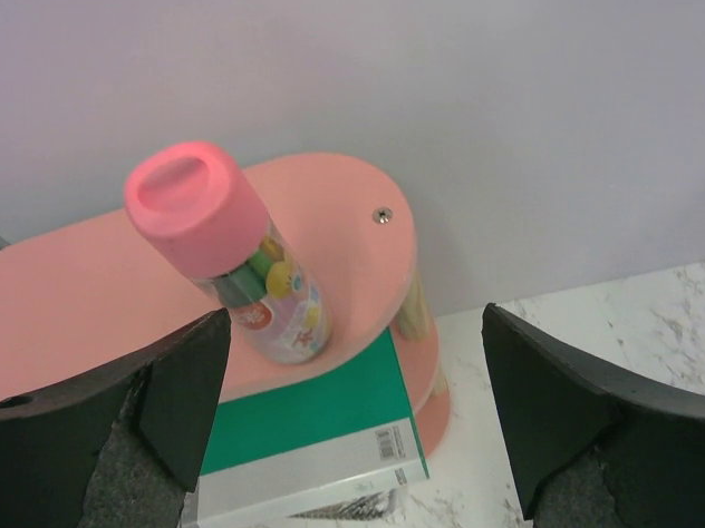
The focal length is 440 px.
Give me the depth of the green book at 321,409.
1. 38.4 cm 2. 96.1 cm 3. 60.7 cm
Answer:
1
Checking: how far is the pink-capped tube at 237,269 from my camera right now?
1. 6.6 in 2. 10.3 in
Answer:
1
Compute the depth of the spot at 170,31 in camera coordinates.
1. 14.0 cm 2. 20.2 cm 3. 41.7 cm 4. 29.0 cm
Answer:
4
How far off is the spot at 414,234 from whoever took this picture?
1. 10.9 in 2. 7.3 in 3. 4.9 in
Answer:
1
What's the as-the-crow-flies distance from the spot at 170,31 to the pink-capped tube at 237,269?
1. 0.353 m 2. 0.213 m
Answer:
2
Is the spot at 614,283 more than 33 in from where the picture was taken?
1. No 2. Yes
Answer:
1
